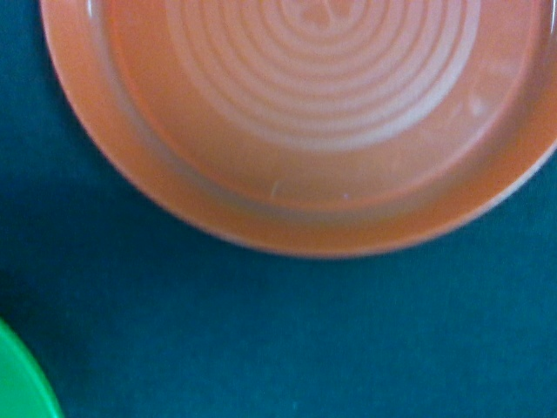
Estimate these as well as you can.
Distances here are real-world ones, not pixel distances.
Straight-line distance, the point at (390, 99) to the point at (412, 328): 82 mm.
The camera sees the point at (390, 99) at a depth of 190 mm.
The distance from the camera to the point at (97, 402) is 191 mm.
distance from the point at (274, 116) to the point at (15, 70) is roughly 94 mm
